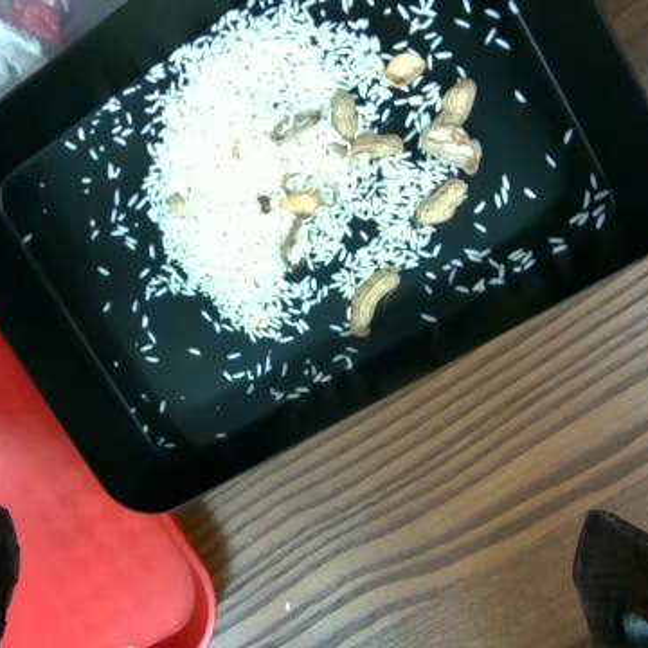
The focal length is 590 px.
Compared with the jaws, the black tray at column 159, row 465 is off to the left.
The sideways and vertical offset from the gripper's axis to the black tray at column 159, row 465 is 7 cm to the left and 11 cm down.
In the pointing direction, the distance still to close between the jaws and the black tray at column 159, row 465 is 16 cm.
